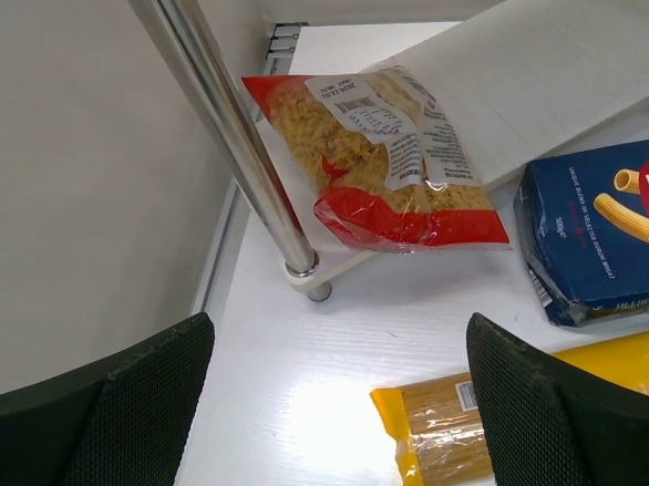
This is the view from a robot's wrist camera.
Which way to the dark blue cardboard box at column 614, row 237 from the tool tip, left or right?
Right
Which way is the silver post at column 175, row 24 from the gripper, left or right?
Left
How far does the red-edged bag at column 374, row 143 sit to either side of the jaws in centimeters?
Right: 2.0 centimeters
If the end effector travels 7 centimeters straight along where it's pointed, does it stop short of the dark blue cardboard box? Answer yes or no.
Yes
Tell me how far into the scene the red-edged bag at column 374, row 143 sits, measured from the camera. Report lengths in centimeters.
33.8 centimeters
